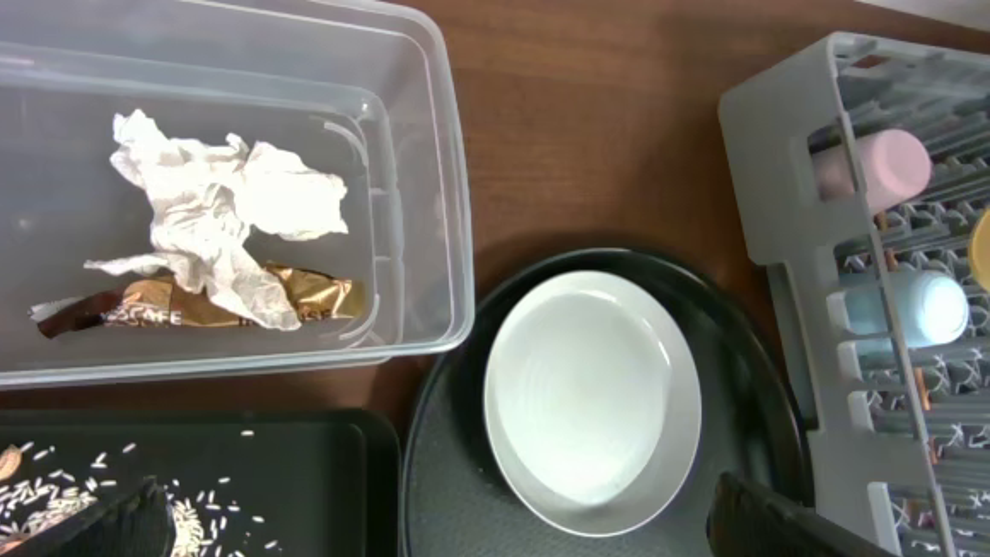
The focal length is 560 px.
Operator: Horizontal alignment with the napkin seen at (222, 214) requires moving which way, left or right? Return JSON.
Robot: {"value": "left"}
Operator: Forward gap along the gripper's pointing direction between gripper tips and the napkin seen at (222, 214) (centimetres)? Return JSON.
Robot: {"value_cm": 23.1}
